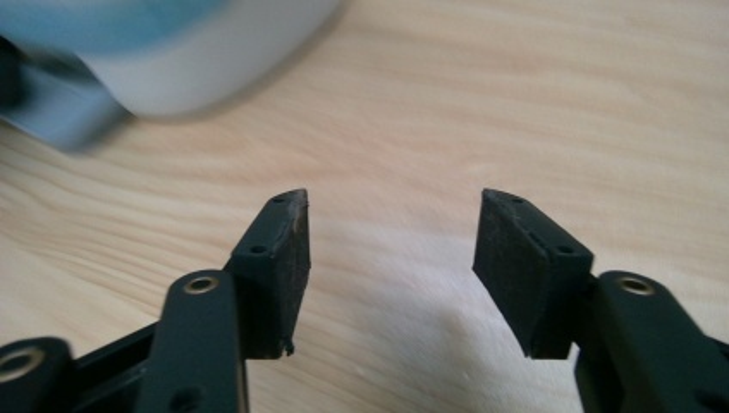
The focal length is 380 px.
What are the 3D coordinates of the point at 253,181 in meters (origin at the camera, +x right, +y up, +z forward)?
(-0.047, 0.011, 0.161)

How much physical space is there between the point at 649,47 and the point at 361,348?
21.3 cm

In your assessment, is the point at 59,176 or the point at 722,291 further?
the point at 59,176

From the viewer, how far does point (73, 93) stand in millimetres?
179

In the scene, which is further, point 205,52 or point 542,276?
point 205,52

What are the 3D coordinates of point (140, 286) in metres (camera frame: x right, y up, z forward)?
(-0.082, -0.030, 0.136)

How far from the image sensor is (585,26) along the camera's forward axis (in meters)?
0.210

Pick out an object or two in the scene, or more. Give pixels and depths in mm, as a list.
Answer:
- bin (174, 52): 156 mm

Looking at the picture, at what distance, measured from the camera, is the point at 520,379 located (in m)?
0.111

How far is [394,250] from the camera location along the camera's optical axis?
13.8cm

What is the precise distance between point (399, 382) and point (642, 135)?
147 mm

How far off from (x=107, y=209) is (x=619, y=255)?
20.2 cm

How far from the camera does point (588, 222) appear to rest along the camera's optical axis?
13.9cm

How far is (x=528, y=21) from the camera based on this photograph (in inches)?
8.53

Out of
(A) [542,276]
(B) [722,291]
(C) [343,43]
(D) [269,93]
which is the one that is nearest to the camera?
(A) [542,276]

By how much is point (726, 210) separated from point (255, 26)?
0.210m

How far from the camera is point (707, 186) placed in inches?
5.68

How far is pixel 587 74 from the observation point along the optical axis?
0.187 meters
